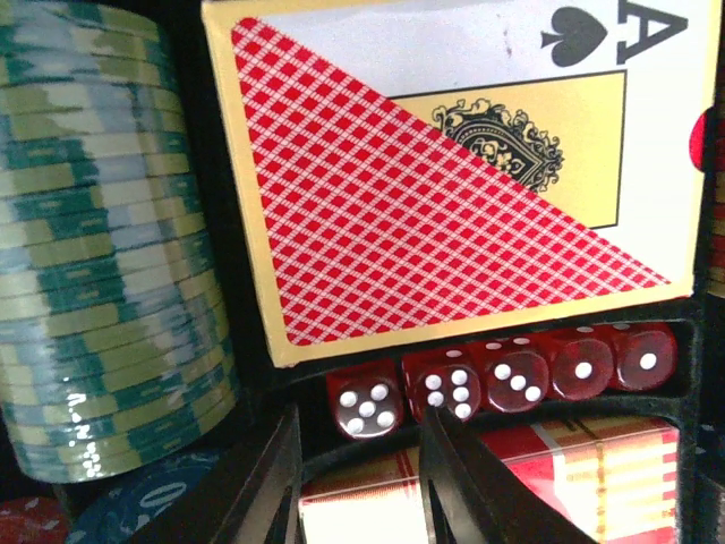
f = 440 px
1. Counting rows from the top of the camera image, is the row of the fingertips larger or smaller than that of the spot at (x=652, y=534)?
Smaller
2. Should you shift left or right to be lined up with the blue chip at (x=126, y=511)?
Left
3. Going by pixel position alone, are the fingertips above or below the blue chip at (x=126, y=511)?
Above
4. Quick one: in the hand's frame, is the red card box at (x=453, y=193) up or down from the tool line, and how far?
5.1cm up
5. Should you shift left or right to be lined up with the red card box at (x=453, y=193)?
Right
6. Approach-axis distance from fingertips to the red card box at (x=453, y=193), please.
About 0.8cm
